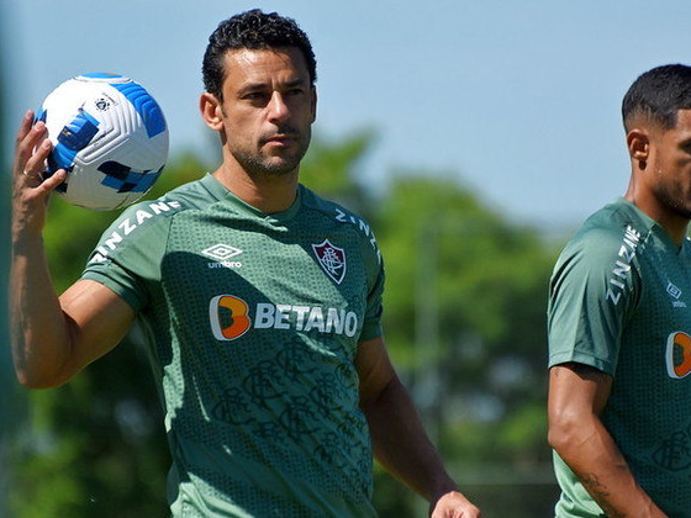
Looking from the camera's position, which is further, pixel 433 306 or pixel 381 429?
pixel 433 306

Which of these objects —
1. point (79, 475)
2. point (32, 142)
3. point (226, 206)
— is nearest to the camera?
point (32, 142)

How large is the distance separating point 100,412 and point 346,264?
38306 millimetres

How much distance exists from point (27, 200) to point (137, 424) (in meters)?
39.1

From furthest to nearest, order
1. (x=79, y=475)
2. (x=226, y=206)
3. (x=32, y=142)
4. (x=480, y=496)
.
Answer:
(x=79, y=475)
(x=480, y=496)
(x=226, y=206)
(x=32, y=142)

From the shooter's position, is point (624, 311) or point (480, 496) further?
point (480, 496)

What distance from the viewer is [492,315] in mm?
33007

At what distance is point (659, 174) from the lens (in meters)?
10.3

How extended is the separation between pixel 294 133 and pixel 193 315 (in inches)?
26.7

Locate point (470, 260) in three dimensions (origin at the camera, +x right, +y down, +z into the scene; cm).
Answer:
(149, 2, 3576)

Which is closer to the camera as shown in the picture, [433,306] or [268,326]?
[268,326]

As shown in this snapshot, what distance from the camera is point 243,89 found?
9233 millimetres

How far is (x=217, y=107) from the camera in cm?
951

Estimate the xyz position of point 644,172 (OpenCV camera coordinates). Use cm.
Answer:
(104, -30, 1047)

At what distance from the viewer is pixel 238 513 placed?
28.4 ft

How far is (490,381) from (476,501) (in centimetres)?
138

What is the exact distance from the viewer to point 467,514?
29.4 ft

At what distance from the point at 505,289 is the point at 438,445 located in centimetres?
279

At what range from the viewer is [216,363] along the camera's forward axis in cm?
886

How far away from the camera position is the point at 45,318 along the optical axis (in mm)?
8044

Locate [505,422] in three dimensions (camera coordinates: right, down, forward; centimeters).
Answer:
(170, 174, 3204)

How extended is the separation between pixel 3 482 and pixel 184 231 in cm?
600

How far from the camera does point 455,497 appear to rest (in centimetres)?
925
